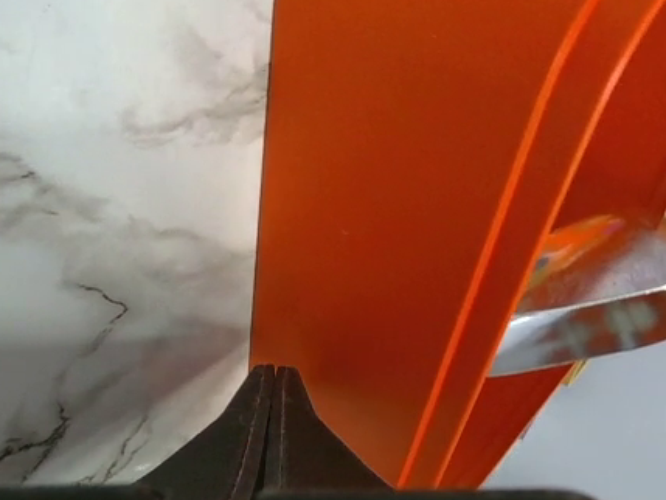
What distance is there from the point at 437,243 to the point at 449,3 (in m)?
0.04

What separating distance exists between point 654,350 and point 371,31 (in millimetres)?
766

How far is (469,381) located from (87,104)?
8.4 centimetres

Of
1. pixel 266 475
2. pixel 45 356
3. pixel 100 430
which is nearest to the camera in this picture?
pixel 266 475

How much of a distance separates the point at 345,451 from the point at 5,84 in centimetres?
7.0

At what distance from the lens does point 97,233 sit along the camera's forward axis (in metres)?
0.10

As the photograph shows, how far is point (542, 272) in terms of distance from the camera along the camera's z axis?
0.18 meters

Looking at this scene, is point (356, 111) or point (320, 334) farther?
point (320, 334)

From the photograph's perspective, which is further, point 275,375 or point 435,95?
point 275,375

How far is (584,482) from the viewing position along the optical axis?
809mm

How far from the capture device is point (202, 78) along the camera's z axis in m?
0.11

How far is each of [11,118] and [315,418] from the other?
66 millimetres

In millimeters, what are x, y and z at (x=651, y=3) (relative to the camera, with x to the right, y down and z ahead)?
(42, -32, 84)

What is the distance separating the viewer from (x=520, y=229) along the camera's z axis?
9.9 cm

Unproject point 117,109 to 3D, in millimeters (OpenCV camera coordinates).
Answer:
(-34, -22, 96)

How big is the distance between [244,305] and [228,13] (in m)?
0.07

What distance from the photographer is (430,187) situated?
0.342 ft

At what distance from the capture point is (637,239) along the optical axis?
0.19 meters

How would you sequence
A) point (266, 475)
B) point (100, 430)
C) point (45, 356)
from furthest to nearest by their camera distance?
point (100, 430)
point (45, 356)
point (266, 475)

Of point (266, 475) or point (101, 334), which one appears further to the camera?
point (101, 334)

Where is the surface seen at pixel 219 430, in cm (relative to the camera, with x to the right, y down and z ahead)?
(-1.9, 3.0, 9.7)

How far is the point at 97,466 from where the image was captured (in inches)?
5.20

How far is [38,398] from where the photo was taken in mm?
109
